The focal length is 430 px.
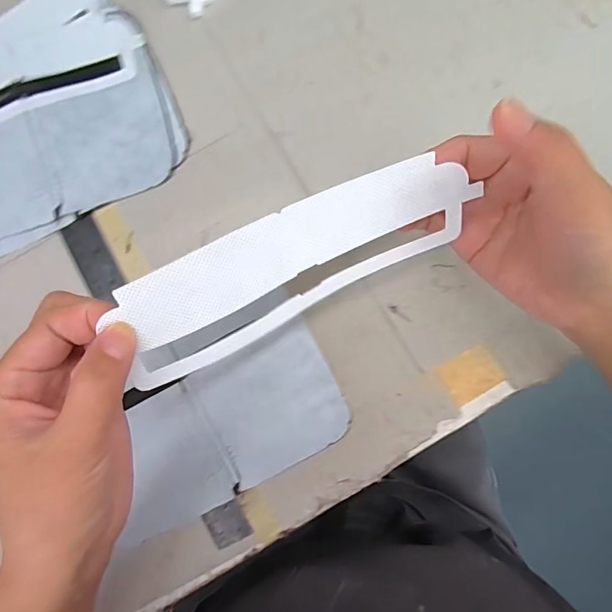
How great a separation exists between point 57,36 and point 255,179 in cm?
18.1

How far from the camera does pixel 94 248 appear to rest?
308 millimetres

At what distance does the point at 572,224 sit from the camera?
187mm

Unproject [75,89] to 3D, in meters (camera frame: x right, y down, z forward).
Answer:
(-0.165, -0.154, 0.300)

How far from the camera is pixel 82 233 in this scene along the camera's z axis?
308mm

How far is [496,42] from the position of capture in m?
0.301

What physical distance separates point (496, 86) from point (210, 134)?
0.640 ft

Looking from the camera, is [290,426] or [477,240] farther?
[290,426]

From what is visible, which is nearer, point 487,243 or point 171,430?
point 487,243

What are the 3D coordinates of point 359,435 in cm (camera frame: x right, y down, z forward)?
(3.5, 8.9, 29.9)

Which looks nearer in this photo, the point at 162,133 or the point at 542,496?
the point at 162,133

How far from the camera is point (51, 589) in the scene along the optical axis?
17.2cm

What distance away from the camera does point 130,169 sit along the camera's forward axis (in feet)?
0.993

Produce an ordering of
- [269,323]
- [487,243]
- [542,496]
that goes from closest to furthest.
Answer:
[269,323]
[487,243]
[542,496]

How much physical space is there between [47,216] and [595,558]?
697 millimetres

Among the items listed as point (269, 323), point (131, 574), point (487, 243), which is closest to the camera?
point (269, 323)

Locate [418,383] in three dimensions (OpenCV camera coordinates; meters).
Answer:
(0.075, 0.053, 0.299)

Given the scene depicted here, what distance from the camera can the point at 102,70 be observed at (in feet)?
1.000

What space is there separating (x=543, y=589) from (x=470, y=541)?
0.049m

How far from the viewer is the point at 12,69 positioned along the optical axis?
0.301 metres

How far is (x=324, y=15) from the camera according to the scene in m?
0.304

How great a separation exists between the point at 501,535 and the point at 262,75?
1.478 ft

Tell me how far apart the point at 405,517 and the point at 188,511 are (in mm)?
188
